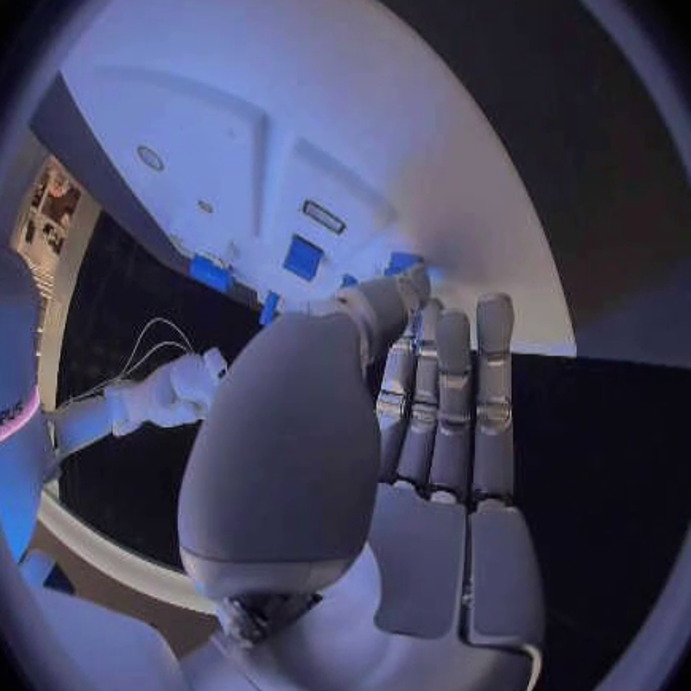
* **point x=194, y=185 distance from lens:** 11.0 cm
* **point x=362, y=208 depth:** 9.5 cm
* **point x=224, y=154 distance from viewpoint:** 8.4 cm
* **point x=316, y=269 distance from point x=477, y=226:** 9.7 cm
